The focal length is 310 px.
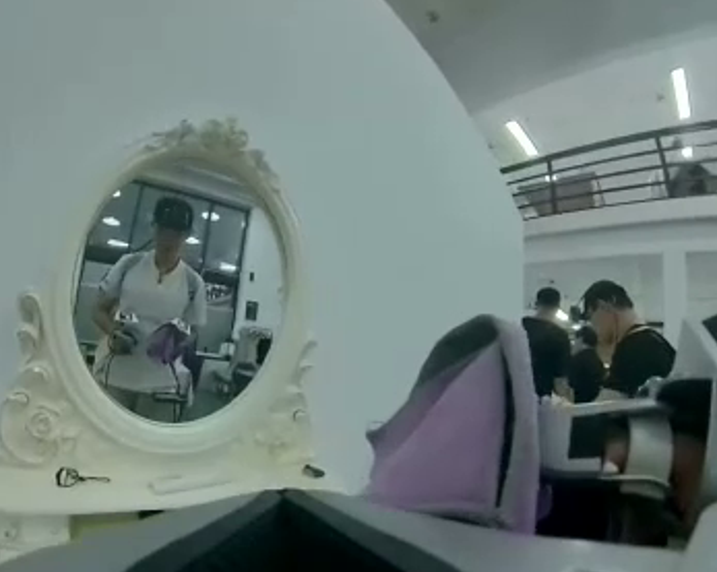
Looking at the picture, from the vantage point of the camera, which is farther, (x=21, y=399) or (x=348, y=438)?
(x=348, y=438)

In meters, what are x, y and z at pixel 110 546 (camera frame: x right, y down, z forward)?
(-0.058, 0.064, 0.044)

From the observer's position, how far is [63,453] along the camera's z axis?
1.113ft

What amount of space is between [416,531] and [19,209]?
69.0cm

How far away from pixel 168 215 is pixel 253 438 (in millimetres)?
523

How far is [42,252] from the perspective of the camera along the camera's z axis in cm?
36.9

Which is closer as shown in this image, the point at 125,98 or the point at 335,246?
the point at 125,98

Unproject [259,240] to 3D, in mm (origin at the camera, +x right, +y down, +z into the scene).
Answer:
(-227, -112, 712)

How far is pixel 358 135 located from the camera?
0.941m

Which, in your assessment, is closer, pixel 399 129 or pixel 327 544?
pixel 327 544

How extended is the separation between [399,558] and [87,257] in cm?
65.1

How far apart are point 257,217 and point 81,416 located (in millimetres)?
570

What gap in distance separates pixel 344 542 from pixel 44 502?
22.43 inches

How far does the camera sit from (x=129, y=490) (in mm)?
376

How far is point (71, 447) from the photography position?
0.353 metres

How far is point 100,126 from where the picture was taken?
0.453 metres

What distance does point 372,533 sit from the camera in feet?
0.225

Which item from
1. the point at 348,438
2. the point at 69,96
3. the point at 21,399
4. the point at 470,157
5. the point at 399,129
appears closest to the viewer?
the point at 21,399

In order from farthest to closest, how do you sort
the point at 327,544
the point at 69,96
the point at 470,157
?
the point at 470,157 > the point at 69,96 > the point at 327,544

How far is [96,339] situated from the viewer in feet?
1.437

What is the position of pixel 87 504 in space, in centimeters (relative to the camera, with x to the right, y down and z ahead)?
(-41.9, 34.7, 29.8)

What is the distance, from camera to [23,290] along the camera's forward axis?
0.341 metres

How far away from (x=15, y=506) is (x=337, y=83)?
126.7 cm
